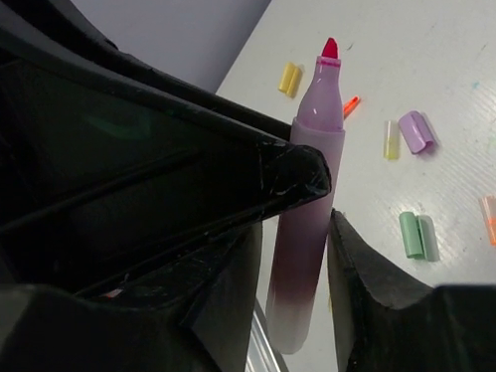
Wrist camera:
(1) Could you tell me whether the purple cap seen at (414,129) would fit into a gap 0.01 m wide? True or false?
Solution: false
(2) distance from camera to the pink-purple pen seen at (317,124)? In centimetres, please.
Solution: approximately 11.4 cm
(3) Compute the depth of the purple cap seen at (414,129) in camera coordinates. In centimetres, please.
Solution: approximately 37.5 cm
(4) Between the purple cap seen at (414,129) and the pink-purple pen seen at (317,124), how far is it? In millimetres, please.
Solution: approximately 281 mm
